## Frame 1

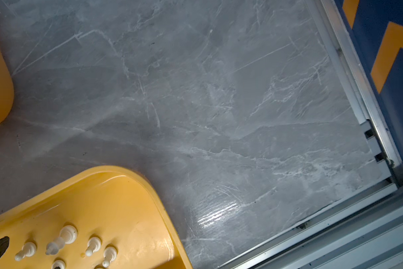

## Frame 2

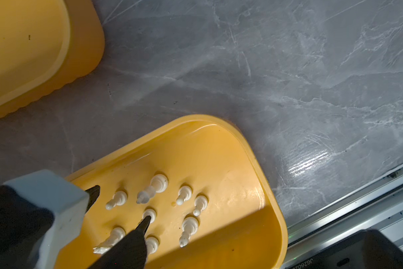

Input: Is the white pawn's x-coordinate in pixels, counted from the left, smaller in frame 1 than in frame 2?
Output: Yes
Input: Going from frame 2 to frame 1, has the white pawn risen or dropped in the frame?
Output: Dropped
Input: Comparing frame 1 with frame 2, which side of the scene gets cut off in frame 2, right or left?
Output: Right
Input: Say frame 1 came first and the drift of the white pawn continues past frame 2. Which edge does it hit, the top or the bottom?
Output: The top
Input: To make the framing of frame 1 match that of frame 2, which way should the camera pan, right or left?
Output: Left
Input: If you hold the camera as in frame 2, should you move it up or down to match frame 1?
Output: Up
